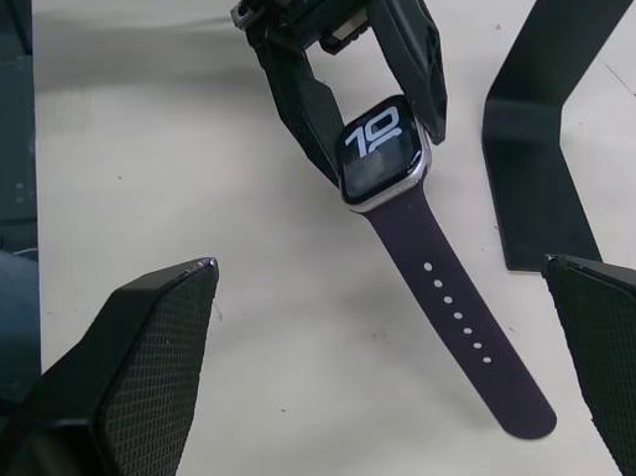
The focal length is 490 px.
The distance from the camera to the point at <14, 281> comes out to 40 centimeters.
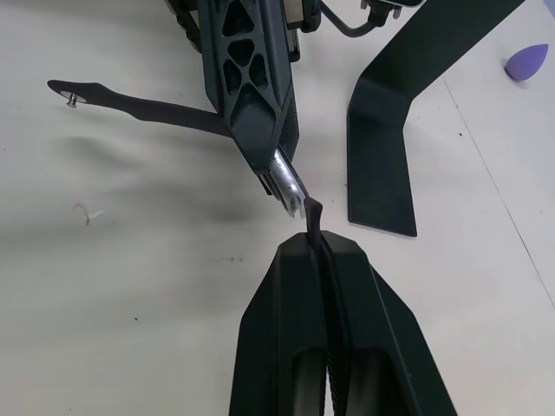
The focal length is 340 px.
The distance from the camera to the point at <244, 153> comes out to 10 centimeters.
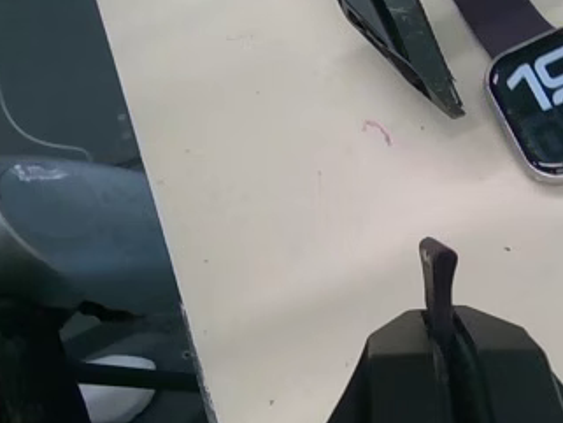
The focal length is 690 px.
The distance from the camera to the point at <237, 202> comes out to 21 centimeters.
